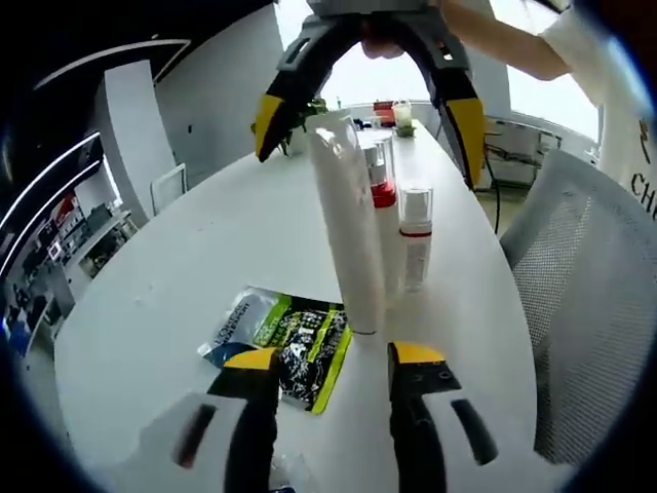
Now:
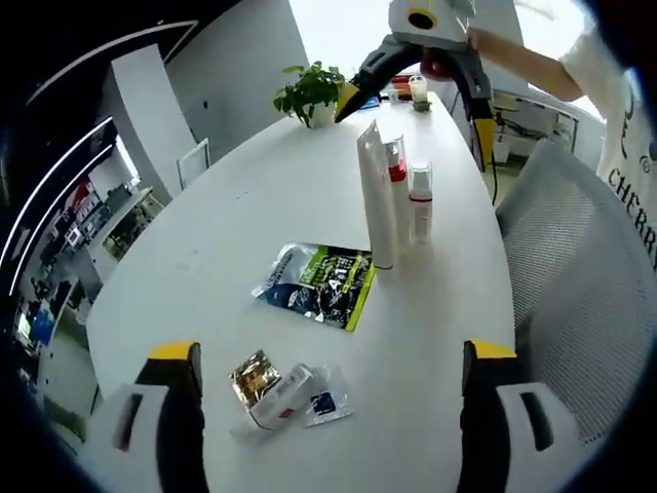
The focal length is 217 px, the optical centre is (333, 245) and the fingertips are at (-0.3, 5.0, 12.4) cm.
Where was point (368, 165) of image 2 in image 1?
[335, 177]
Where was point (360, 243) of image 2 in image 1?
[333, 295]
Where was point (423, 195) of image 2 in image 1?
[420, 228]
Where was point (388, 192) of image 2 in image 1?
[370, 224]
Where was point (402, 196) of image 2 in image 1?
[391, 230]
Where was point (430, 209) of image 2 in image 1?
[429, 246]
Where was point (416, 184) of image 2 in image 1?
[409, 212]
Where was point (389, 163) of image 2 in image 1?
[371, 180]
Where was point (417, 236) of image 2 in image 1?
[409, 284]
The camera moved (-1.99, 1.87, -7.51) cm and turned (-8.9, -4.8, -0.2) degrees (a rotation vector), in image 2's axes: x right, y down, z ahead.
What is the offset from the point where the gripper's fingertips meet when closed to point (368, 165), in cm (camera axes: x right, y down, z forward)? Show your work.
In image 1: (335, 177)
Lens distortion: too large to triangulate
Depth by eye ~ 15.1 cm
Right of the camera ~ 2.6 cm
Down from the camera ~ -5.9 cm
Offset = (right, down, depth) - fingertips = (2.6, -5.9, 15.1) - (-0.3, 5.0, 12.4) = (2.9, -10.9, 2.7) cm
Between the fingers? no
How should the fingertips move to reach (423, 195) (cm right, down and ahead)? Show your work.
In image 1: (420, 228)
Lens distortion: too large to triangulate
Depth by eye ~ 23.4 cm
Right of the camera ~ 10.6 cm
Down from the camera ~ -5.9 cm
Offset = (right, down, depth) - fingertips = (10.6, -5.9, 23.4) - (-0.3, 5.0, 12.4) = (10.9, -10.9, 11.0) cm
Between the fingers? no
